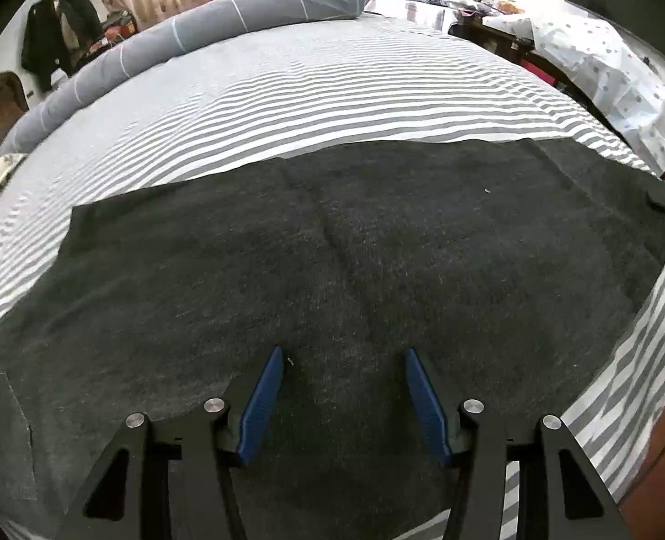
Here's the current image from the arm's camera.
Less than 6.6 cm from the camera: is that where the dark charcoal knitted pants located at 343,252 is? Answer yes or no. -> no
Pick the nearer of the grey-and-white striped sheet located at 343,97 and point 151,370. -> point 151,370
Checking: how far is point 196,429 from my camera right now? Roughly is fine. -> 6 cm
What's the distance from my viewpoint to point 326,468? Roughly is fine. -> 9 cm
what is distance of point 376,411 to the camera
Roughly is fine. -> 10 cm
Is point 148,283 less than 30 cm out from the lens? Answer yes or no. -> yes
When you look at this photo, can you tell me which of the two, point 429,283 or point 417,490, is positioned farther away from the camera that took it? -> point 429,283
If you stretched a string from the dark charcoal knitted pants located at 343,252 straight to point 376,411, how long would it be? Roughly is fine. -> 8 cm
